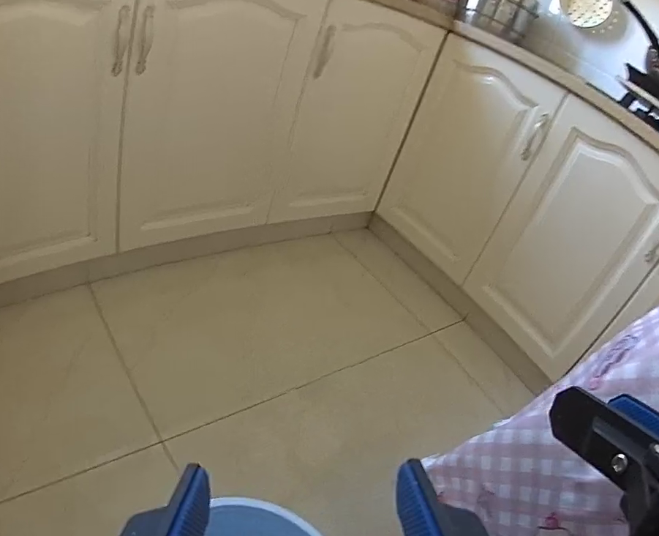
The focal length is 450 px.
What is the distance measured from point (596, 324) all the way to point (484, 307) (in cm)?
35.2

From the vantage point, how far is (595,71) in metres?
1.309

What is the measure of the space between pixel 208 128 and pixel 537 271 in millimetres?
884

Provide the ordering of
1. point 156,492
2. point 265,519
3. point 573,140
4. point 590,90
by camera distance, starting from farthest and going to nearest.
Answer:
point 573,140 → point 590,90 → point 156,492 → point 265,519

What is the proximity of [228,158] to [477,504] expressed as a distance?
0.914 meters

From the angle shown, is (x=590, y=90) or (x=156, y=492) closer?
(x=156, y=492)

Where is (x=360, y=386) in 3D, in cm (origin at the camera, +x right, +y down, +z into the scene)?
(7.2, 26.8, 100.6)

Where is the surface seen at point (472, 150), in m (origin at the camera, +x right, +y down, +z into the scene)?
(0.400, -0.343, 1.207)

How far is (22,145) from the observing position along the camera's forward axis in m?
0.691

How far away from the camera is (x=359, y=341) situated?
1121 millimetres

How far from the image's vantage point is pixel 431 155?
1.316 m

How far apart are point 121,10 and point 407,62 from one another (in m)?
0.773

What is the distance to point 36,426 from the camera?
0.675 m

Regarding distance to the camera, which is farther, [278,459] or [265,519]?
[278,459]

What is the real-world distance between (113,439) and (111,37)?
746mm

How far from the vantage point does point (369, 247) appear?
1.489m

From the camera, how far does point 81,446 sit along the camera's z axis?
26.79 inches

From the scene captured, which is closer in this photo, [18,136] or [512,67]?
[18,136]

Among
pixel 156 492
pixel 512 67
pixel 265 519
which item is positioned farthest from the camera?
pixel 512 67

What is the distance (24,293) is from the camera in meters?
0.878

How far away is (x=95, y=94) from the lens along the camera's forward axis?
73.4cm

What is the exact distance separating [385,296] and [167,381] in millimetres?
680

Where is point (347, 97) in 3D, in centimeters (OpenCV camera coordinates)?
(5.0, -45.2, 113.2)
